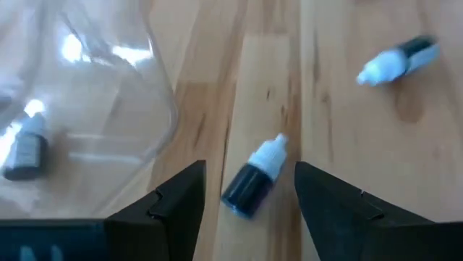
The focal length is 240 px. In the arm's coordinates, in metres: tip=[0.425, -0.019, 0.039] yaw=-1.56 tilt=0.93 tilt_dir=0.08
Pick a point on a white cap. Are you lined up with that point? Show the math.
White cap: at (268, 156)
Going straight down, the gripper lands at: (255, 180)
Offset right in the image: about 0.007 m
Offset up in the image: about 0.013 m
Image right, in the arm's axes = (cos(yaw), sin(yaw)) = (cos(-1.56), sin(-1.56)) = (0.011, -1.000)
Image up, in the arm's axes = (-sin(yaw), cos(yaw)) = (1.000, 0.011)
Move = offset right * image right + offset up * image up = 0.007 * (0.011, -1.000) + 0.013 * (1.000, 0.011) = (0.013, -0.007) m
Target = tip + move = (0.425, -0.019) + (0.013, -0.007) = (0.438, -0.026) m
Length of the move = sqrt(0.013^2 + (-0.007)^2) = 0.015 m
Lined up (within 0.02 m)? 0.015 < 0.02, so yes
